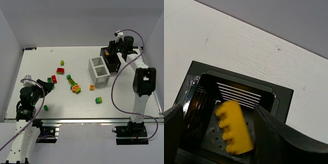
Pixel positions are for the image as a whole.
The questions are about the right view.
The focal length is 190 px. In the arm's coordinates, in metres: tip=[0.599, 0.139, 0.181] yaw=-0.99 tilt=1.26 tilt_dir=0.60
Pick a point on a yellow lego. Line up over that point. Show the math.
Yellow lego: pixel (235, 128)
Spot straight below the gripper: (224, 126)
Gap right in the picture: about 0.012 m
Gap up in the picture: about -0.003 m
Picture right, in the arm's axes = (cos(yaw), sin(yaw)) = (cos(-0.99), sin(-0.99)) = (0.549, -0.836)
Picture up, in the arm's axes = (-sin(yaw), cos(yaw)) = (0.836, 0.549)
Move = gap right * picture right + gap up * picture up = 0.012 * (0.549, -0.836) + (-0.003) * (0.836, 0.549) = (0.004, -0.012) m
Goal = tip + move = (0.599, 0.139) + (0.004, -0.012) = (0.603, 0.127) m
Distance to move = sqrt(0.004^2 + (-0.012)^2) = 0.013 m
Lined up already (within 0.02 m)? 0.013 < 0.02, so yes
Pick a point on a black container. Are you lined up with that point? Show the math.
Black container: pixel (199, 80)
Spot straight below the gripper: (224, 126)
Gap right in the picture: about -0.023 m
Gap up in the picture: about 0.036 m
Picture right, in the arm's axes = (cos(yaw), sin(yaw)) = (cos(-0.99), sin(-0.99)) = (0.549, -0.836)
Picture up, in the arm's axes = (-sin(yaw), cos(yaw)) = (0.836, 0.549)
Move = gap right * picture right + gap up * picture up = -0.023 * (0.549, -0.836) + 0.036 * (0.836, 0.549) = (0.017, 0.039) m
Goal = tip + move = (0.599, 0.139) + (0.017, 0.039) = (0.616, 0.178) m
Distance to move = sqrt(0.017^2 + 0.039^2) = 0.043 m
Lined up (within 0.02 m)? 0.043 >= 0.02, so no
